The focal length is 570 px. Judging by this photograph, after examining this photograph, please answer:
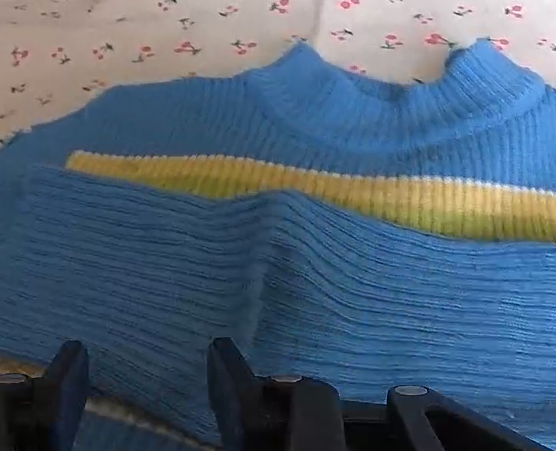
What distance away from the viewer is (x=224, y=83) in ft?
0.926

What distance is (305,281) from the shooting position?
0.635ft

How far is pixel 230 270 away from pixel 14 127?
19.3 centimetres

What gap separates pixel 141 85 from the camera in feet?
0.961

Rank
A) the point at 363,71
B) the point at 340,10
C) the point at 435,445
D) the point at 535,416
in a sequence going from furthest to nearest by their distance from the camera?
1. the point at 340,10
2. the point at 363,71
3. the point at 535,416
4. the point at 435,445

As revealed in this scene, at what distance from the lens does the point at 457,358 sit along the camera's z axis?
0.599ft

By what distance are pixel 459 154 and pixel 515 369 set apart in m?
0.094

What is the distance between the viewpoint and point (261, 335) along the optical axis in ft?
0.601

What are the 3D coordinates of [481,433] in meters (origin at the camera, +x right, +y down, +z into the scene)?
(0.032, 0.031, 0.080)

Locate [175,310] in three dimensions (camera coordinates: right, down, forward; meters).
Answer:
(-0.034, 0.029, 0.190)

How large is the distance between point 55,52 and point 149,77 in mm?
80

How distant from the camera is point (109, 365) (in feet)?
0.592

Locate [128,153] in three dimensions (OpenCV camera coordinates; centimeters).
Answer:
(-7.0, -3.4, 26.3)

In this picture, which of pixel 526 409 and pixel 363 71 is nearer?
pixel 526 409

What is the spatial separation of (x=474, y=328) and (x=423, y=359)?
24 mm

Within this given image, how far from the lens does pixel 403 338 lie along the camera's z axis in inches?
7.31

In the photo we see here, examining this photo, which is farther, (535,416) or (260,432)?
(535,416)

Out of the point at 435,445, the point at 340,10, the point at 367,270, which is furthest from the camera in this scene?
the point at 340,10

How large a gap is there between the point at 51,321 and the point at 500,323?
0.161 meters

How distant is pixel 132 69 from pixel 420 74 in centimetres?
17.4

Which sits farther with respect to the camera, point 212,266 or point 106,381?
point 212,266

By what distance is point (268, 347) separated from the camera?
7.09 inches

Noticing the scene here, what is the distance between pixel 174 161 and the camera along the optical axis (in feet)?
0.835
